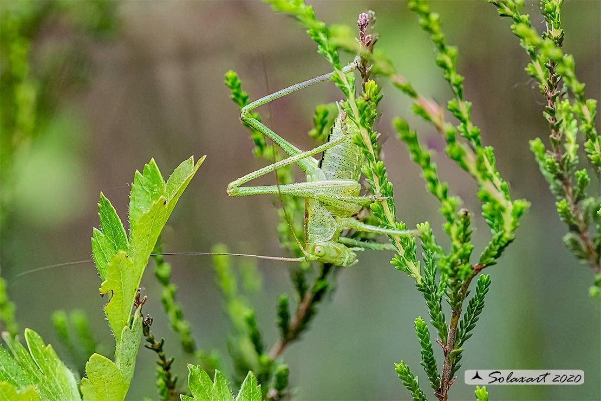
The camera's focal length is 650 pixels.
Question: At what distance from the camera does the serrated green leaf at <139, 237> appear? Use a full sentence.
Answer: The camera is separated from the serrated green leaf at <139, 237> by 82 millimetres.

